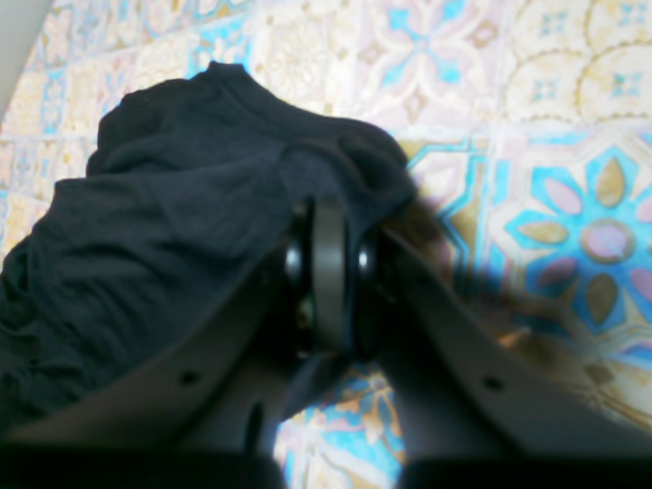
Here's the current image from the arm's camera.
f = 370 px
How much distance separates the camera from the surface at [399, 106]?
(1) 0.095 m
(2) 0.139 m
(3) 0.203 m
3

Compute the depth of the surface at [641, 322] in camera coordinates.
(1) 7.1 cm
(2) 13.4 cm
2

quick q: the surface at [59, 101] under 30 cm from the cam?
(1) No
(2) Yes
1

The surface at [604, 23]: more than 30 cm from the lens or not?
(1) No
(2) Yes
1

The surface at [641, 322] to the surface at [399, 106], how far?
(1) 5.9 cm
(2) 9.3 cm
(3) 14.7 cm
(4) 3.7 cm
3

